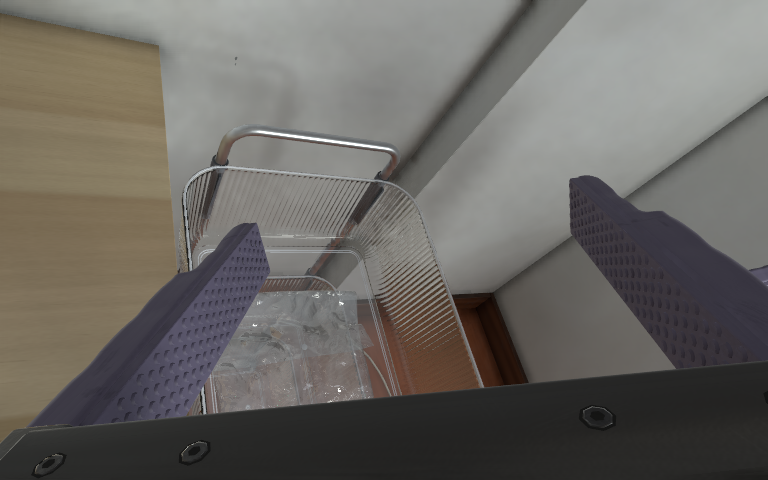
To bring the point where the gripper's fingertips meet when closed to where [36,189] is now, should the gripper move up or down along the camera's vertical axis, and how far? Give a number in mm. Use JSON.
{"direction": "up", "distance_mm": 42}

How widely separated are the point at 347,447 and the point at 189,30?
674 mm

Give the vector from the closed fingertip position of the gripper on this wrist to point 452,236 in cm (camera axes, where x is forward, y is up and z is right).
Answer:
(96.8, 0.3, 15.1)

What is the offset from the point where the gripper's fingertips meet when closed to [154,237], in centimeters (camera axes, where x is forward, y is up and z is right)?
(28.4, -0.3, -24.0)

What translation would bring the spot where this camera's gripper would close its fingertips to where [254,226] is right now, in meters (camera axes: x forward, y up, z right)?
(-0.001, 0.000, -0.066)

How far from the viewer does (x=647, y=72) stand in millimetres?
820

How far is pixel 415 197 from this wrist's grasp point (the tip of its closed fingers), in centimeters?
77.4

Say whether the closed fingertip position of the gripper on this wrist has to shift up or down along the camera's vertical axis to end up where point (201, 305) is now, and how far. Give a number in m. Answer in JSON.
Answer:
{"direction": "down", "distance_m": 0.026}

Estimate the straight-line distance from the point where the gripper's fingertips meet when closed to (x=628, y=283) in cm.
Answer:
8.9

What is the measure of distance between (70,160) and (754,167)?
1.187 meters

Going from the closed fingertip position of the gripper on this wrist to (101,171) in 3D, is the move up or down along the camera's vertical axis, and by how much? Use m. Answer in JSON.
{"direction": "up", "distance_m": 0.064}

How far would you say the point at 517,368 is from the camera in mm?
1518

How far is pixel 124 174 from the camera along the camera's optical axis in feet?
1.682

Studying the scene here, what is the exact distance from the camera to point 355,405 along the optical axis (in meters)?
0.078

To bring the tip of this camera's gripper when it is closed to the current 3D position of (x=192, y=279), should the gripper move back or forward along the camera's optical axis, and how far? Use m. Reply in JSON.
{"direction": "back", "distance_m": 0.046}

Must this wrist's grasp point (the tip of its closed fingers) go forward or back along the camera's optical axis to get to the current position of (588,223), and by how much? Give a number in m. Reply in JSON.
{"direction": "back", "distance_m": 0.031}

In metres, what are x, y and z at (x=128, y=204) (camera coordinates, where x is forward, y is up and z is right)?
(0.497, 0.036, -0.257)

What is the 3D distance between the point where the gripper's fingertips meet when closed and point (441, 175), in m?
0.736

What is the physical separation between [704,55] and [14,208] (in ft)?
3.225

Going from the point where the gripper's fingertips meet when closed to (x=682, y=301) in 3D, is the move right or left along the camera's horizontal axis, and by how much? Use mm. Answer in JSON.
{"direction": "right", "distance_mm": 57}
